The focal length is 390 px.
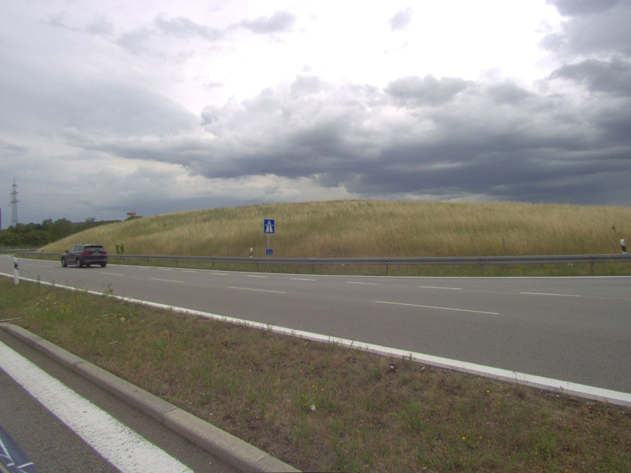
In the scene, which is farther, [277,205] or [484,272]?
[277,205]

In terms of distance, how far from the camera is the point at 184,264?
30017 millimetres

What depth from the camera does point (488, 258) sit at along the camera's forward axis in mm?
20290

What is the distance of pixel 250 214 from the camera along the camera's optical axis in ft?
169

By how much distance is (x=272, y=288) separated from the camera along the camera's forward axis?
13.3m

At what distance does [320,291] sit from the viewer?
12198 millimetres

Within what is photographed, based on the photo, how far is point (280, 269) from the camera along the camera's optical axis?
21613mm

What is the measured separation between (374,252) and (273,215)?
25217 mm

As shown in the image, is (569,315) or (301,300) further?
(301,300)

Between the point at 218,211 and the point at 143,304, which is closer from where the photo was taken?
the point at 143,304

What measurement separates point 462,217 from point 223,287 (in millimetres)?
25415

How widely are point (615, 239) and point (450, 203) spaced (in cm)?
2352

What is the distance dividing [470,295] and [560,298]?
2021 millimetres

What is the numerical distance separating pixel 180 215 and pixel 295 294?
5862 cm

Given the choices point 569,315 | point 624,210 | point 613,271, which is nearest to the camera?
point 569,315

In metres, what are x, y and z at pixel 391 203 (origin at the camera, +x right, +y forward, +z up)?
(8.99, 47.36, 3.87)

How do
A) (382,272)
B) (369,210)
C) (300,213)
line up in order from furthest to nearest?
(300,213) → (369,210) → (382,272)

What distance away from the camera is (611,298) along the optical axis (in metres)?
9.38

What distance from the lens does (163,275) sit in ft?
66.6

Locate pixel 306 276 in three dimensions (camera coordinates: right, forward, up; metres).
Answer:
(-0.43, 19.02, -1.86)

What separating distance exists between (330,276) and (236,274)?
5.20 metres

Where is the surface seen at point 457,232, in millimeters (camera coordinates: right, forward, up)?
(9707, 27249, 260)

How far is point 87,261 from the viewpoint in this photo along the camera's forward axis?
82.2ft
